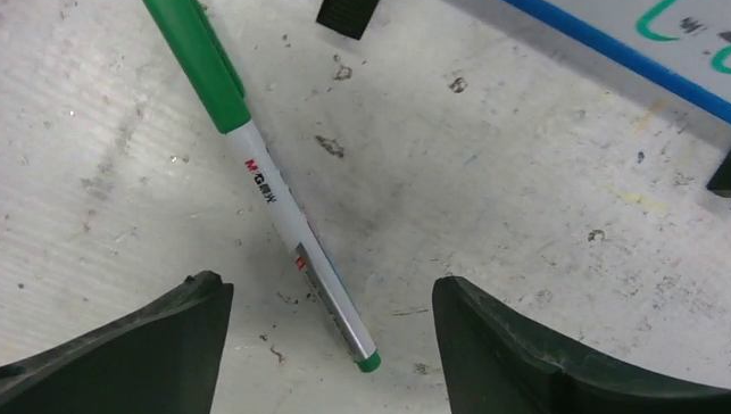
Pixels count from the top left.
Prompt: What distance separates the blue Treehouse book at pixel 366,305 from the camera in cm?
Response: Not found.

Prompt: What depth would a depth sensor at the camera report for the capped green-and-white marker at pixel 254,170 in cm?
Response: About 15.7 centimetres.

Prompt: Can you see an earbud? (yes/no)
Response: No.

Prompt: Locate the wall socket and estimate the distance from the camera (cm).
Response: Wall socket not found.

